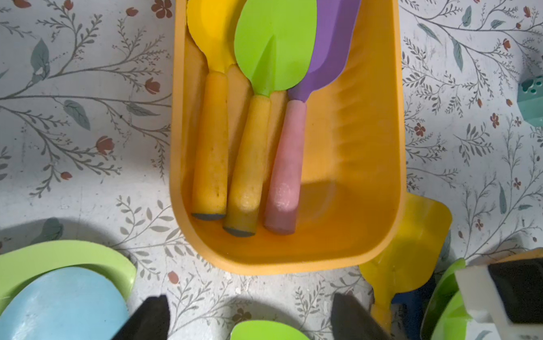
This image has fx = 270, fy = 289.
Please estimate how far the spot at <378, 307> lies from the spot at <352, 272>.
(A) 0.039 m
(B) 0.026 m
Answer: A
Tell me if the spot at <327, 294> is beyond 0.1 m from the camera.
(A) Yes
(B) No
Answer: A
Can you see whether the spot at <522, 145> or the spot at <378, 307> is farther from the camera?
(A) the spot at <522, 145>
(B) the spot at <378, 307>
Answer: A
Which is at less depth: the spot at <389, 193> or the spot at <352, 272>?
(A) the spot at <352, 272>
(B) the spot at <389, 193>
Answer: B
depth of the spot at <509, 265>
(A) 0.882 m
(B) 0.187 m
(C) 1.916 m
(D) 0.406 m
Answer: B
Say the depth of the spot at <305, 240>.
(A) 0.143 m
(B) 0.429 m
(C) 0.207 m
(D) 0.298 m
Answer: C
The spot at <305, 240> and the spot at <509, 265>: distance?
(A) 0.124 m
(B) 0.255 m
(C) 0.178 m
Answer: A
